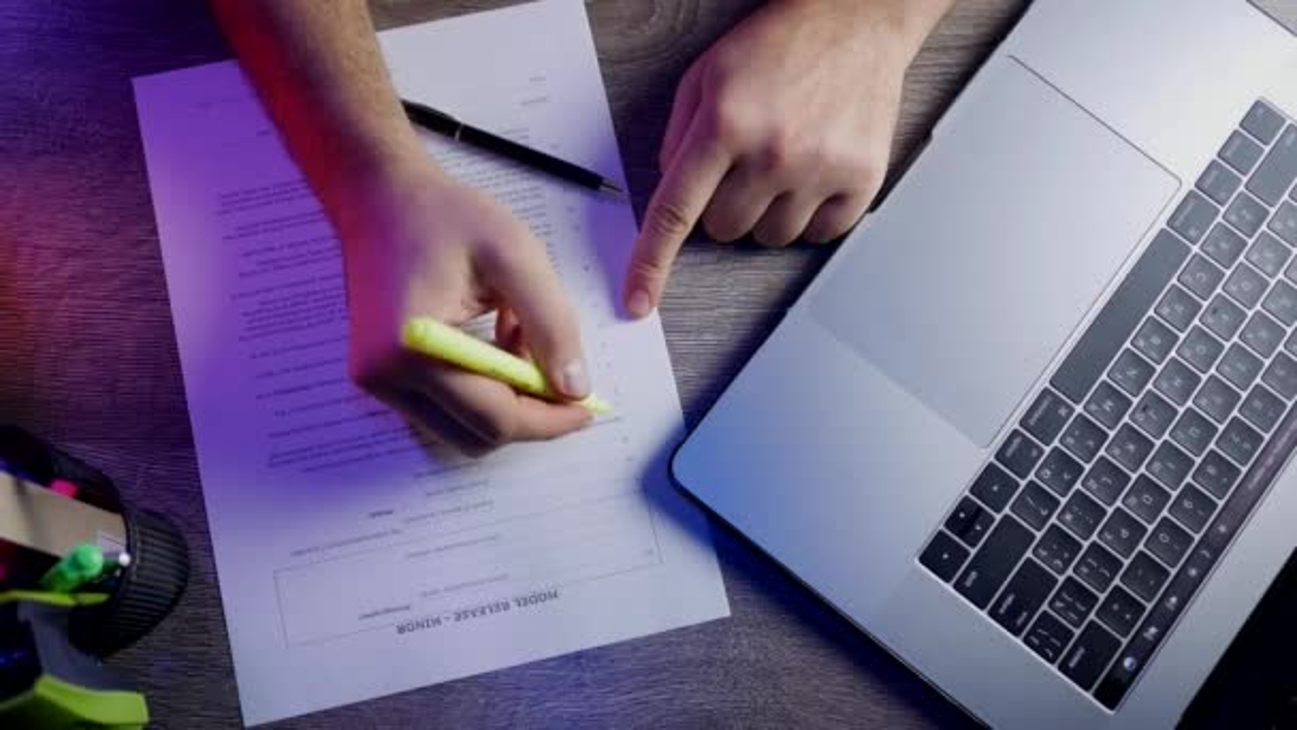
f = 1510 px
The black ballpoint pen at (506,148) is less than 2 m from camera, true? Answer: yes
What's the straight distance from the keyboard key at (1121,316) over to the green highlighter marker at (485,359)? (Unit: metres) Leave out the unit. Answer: 0.294
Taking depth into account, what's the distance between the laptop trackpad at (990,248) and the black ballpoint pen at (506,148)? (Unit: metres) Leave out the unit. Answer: 0.233
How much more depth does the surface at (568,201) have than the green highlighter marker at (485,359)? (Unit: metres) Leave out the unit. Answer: 0.099
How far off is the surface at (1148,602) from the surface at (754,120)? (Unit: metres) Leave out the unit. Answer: 0.280
